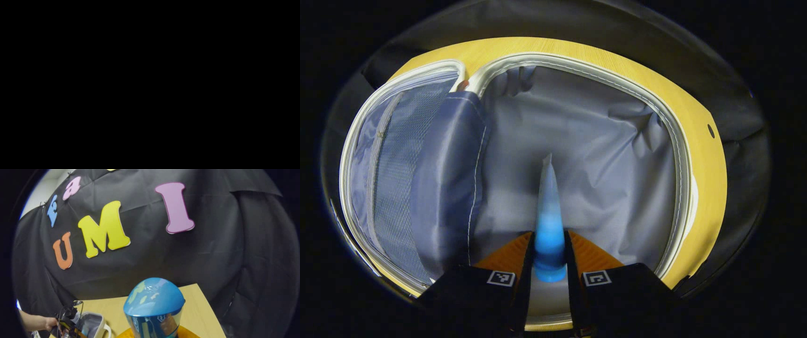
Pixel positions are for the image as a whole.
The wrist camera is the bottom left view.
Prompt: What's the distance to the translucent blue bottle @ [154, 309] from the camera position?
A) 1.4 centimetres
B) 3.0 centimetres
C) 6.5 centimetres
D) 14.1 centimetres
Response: C

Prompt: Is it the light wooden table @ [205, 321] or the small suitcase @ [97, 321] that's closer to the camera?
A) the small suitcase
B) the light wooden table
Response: B

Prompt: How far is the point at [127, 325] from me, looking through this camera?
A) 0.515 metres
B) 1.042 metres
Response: A

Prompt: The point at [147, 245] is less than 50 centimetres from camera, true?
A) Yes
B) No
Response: B

